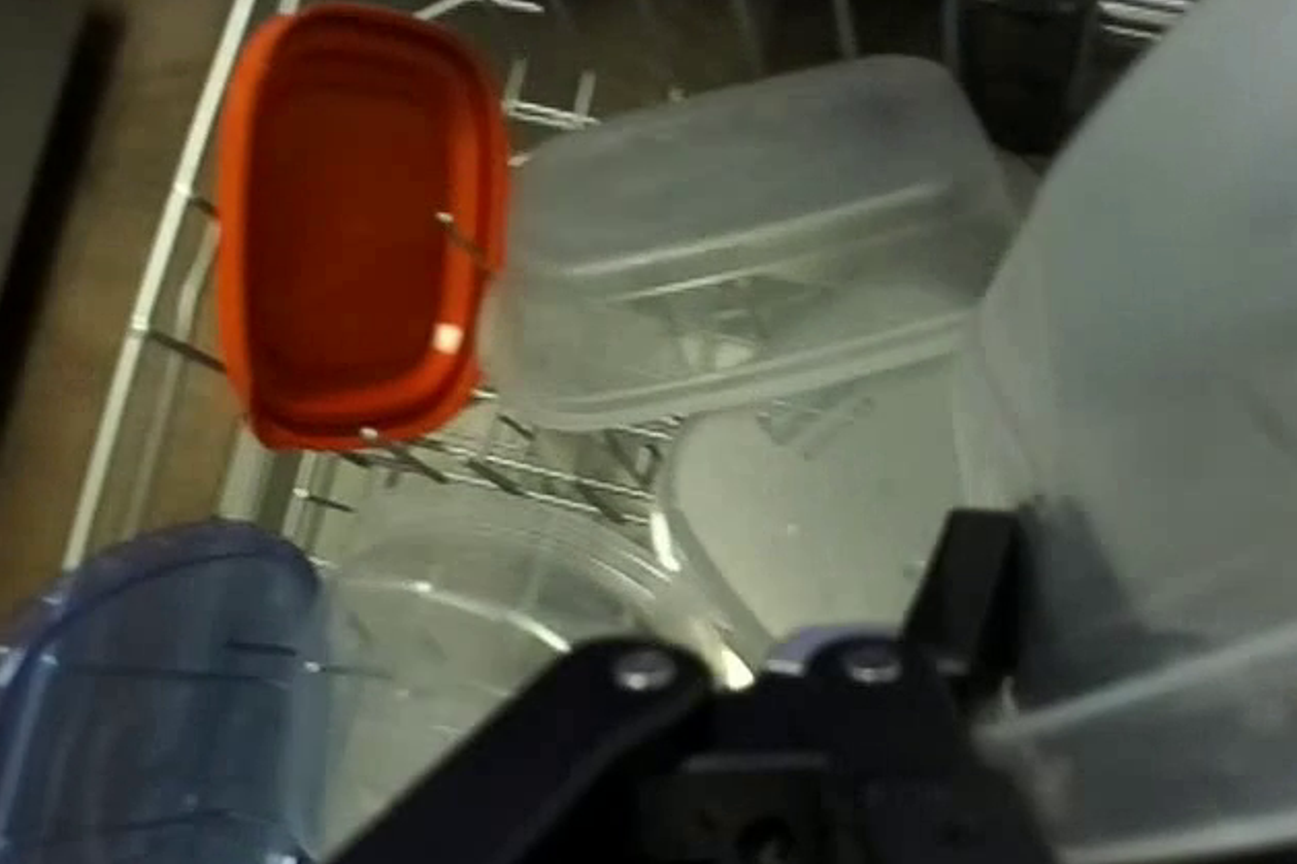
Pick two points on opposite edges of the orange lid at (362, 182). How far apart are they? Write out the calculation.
Actual span ≈ 16.3 cm
Edges: (362, 7), (362, 444)
Span in pixels = 444 − 7 = 437 px
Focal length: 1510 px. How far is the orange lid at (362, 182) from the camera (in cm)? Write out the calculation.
Depth = focal length × actual span ÷ span in pixels = 1510 × 16.3 ÷ 437 = 56.3 cm
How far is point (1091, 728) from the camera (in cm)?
11.9
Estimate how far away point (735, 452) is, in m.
0.52
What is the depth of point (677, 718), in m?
0.12
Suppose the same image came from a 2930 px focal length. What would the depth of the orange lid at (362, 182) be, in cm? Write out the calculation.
Depth = focal length × actual span ÷ span in pixels = 2930 × 16.3 ÷ 437 = 109.3 cm
